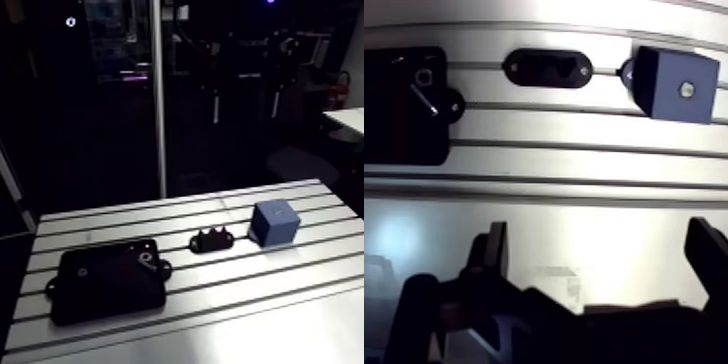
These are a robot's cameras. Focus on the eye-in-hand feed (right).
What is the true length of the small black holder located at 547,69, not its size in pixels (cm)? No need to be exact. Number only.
11
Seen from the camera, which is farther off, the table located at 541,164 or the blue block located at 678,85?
table
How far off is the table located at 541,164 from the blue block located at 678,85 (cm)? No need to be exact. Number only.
20
